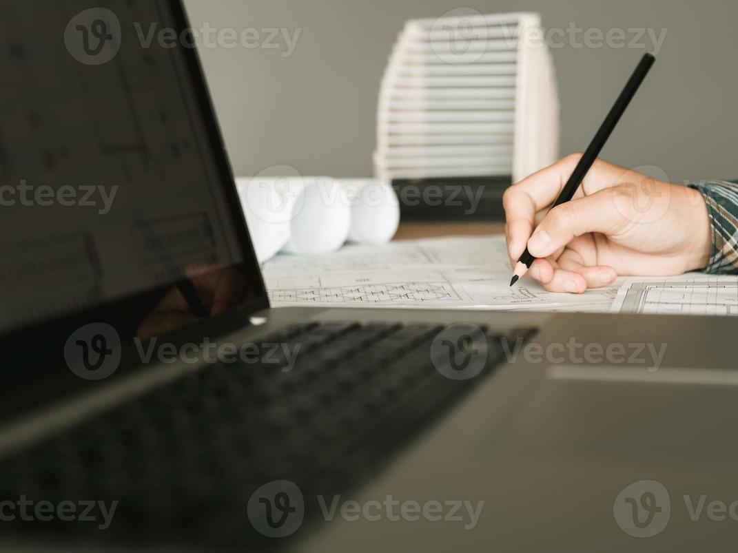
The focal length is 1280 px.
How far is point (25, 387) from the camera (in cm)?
46.9
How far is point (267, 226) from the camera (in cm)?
84.7
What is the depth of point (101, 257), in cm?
50.4
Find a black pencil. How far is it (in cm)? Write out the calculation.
Location: (592, 151)
Edges: (512, 285), (651, 56)
Size in pixels = √((651 − 512)² + (285 − 56)²) = 268 px
Real size ≈ 15.9 cm
Distance from the camera = focal length × real size ÷ size in pixels = 1280 × 15.9 ÷ 268 = 75.9 cm
